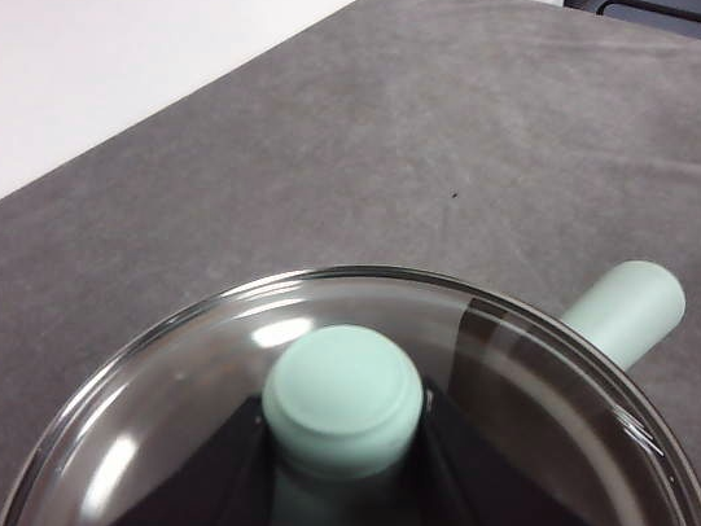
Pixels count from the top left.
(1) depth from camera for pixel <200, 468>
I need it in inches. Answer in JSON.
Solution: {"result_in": 3}
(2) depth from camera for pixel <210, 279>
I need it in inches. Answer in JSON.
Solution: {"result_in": 16}
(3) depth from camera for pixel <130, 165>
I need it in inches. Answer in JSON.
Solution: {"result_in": 19}
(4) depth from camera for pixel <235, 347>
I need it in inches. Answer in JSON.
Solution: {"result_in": 7}
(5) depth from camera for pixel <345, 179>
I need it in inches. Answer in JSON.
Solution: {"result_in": 19}
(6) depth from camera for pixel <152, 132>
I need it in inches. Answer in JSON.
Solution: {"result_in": 21}
